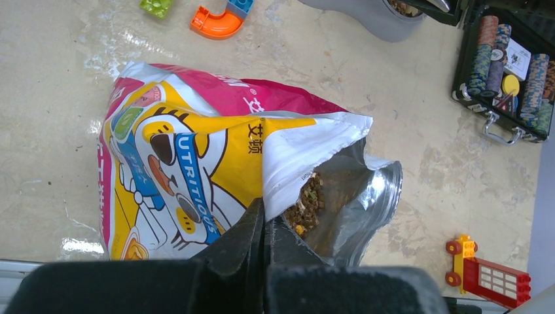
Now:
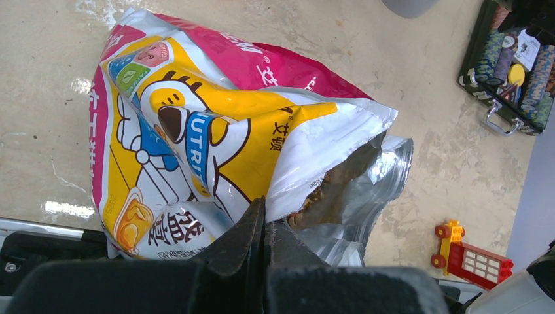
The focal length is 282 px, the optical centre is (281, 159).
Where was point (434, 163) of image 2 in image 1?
[436, 179]
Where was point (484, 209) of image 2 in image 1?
[496, 221]
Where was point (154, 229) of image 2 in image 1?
hidden
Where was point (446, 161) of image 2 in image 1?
[449, 176]
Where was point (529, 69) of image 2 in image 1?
[523, 78]
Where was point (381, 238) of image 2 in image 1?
[390, 258]
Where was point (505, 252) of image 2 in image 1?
[526, 266]
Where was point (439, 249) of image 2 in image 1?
[452, 266]
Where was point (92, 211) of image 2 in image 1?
[102, 249]
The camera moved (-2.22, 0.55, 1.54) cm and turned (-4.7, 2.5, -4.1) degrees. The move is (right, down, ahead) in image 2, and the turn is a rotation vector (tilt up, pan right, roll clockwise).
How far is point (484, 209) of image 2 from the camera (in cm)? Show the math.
In image 1: (496, 221)
Lens distortion: small
Corrected for the turn = (496, 221) rotated by (4.7, -2.5, 4.1) degrees = (470, 210)
Shift in x = 470 − 484 = -14 px
Pixels from centre = 470 − 281 = 189 px
Depth = (focal length × move right − pixels from centre × move ahead) ÷ shift = (282 × (-2.22) − 189 × 1.54) ÷ (-14) = (-626.04 − 291.06) ÷ (-14) = -917.1 ÷ (-14) = 65.5 cm
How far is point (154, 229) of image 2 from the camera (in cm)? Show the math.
In image 1: hidden, so can't triangulate
Estimated depth ≈ 20.2 cm
